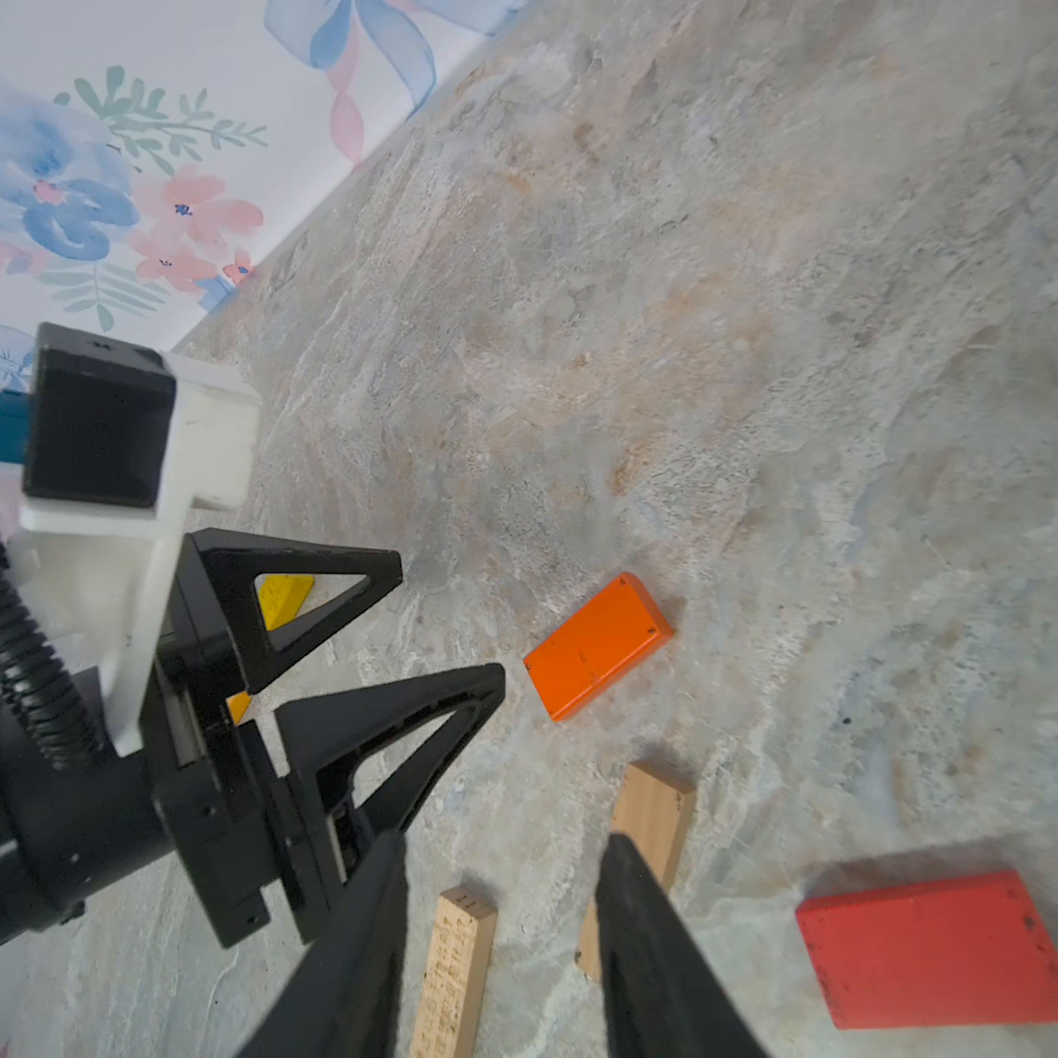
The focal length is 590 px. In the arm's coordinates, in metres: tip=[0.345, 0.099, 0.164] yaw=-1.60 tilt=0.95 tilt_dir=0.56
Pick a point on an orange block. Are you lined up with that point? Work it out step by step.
Orange block: pixel (618, 626)
Where the gripper would land if lowered vertically: (770, 782)
Error right in the image ≈ -0.049 m
Error up in the image ≈ 0.054 m
Image right, in the arm's axes = (cos(yaw), sin(yaw)) = (cos(-1.60), sin(-1.60)) = (-0.029, -1.000)
Image up, in the arm's axes = (-sin(yaw), cos(yaw)) = (1.000, -0.029)
Move = error right · image right + error up · image up = -0.049 · (-0.029, -1.000) + 0.054 · (1.000, -0.029) = (0.055, 0.047) m
New position = tip + move = (0.345, 0.099) + (0.055, 0.047) = (0.400, 0.146) m
Distance to move = √(0.055² + 0.047²) = 0.072 m
Lined up (within 0.02 m)? 0.072 ≥ 0.02, so no
